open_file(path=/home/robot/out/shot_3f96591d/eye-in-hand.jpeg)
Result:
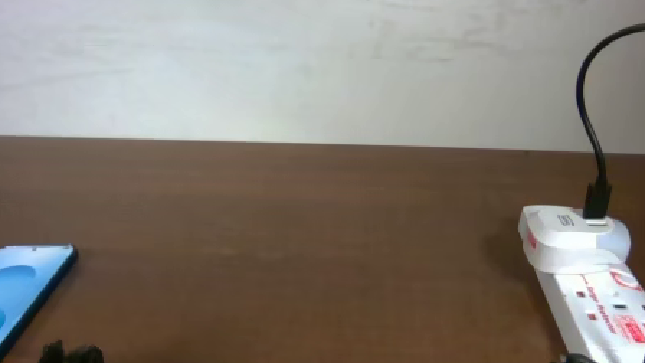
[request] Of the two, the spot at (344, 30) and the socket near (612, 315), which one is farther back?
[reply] The spot at (344, 30).
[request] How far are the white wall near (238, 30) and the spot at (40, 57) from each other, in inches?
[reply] 10.6 in.
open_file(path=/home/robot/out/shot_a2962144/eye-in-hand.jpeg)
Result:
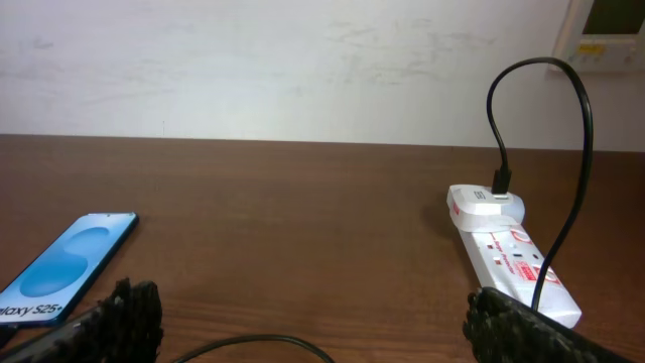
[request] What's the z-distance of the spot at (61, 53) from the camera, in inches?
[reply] 23.1 in.
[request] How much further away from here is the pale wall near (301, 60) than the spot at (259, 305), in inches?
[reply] 10.3 in.
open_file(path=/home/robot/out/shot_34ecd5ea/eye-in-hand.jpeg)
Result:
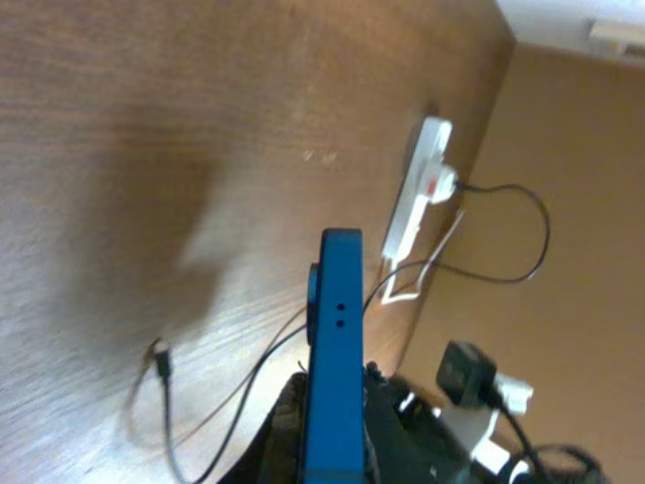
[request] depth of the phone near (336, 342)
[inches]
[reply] 3.4 in.
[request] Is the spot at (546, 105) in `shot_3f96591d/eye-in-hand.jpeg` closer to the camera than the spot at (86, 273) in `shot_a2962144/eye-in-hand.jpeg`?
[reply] No.
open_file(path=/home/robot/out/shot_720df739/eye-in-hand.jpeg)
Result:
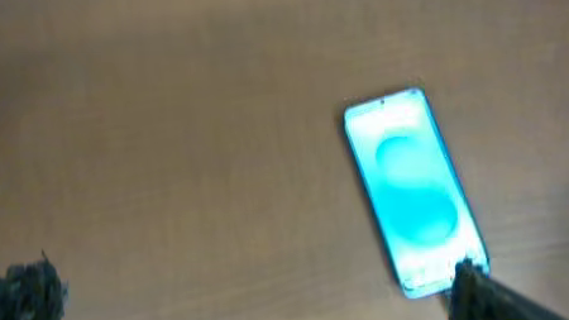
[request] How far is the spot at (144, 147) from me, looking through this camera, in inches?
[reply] 14.2 in.
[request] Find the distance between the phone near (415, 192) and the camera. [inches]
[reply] 13.8 in.
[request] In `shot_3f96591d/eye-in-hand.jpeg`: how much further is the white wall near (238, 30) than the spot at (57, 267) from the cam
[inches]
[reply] 7.6 in.
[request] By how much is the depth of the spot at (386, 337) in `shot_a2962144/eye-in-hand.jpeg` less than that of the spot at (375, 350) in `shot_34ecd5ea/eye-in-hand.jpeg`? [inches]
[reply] 21.6 in.
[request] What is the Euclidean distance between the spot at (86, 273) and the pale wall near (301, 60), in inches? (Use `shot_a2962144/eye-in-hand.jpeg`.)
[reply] 17.1 in.
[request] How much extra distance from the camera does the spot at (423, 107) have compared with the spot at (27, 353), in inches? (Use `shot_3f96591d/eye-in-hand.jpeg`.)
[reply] 11.1 in.
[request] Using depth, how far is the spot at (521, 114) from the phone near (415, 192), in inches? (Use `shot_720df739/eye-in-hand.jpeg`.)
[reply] 4.9 in.
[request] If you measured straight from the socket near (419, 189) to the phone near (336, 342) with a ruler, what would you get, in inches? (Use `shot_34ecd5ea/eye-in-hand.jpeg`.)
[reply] 20.9 in.
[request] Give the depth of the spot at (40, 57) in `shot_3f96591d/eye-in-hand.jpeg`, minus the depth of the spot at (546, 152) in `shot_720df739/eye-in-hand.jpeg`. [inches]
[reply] 10.0 in.
